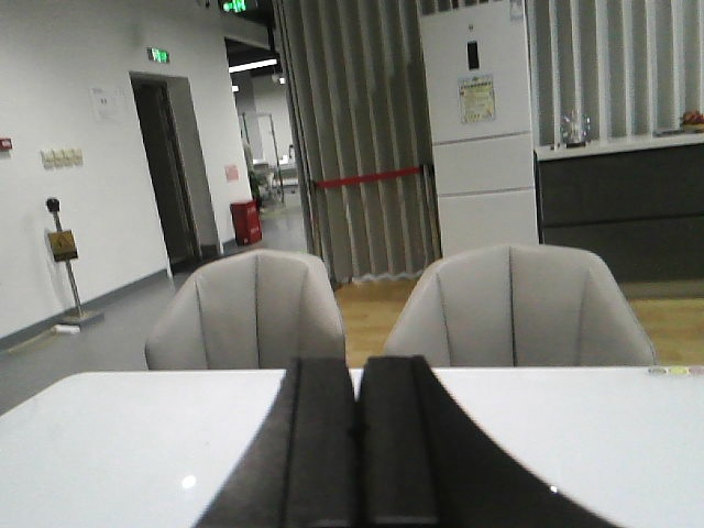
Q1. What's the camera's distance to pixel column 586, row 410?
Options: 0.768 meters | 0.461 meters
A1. 0.768 meters

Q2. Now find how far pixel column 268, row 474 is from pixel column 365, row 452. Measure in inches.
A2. 0.6 inches

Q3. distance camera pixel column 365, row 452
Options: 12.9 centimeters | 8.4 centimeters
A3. 8.4 centimeters

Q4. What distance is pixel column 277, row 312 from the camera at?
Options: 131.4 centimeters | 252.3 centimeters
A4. 131.4 centimeters

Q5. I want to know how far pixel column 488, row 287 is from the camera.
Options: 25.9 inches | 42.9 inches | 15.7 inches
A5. 42.9 inches

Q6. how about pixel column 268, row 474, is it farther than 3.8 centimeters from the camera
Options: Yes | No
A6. Yes

